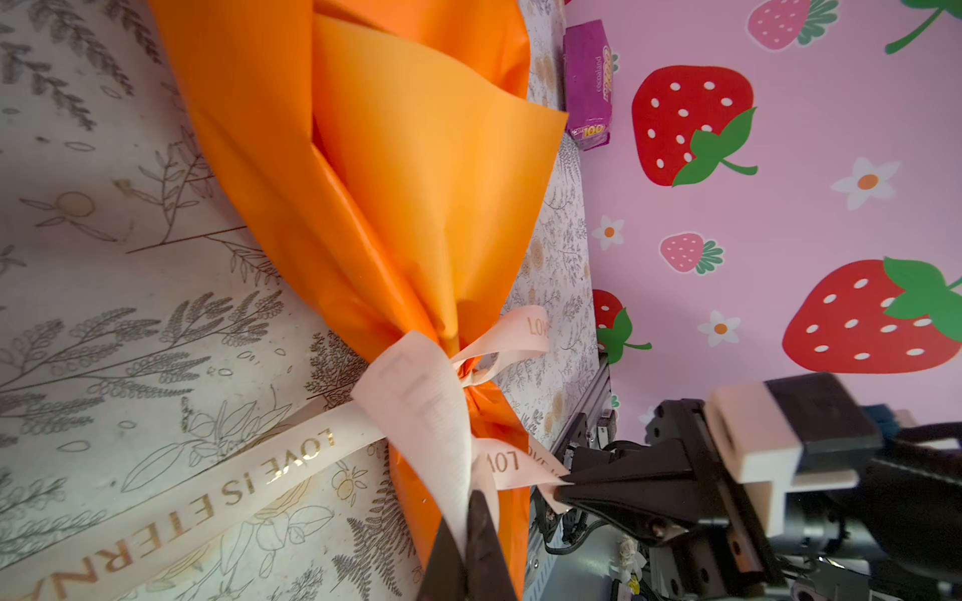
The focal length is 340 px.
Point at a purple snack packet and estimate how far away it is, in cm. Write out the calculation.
Pixel: (586, 42)
Edge pixels: (565, 86), (611, 84)
Apparent span = sqrt((611 - 565)^2 + (86 - 84)^2) = 46 px
Real span ≈ 6.8 cm
Depth = focal length * real span / apparent span = 340 * 6.8 / 46 = 50.3 cm
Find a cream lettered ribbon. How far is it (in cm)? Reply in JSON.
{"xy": [182, 510], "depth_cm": 13.6}
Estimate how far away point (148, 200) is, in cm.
13.1
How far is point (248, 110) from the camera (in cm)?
9.7
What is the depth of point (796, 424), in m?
0.134
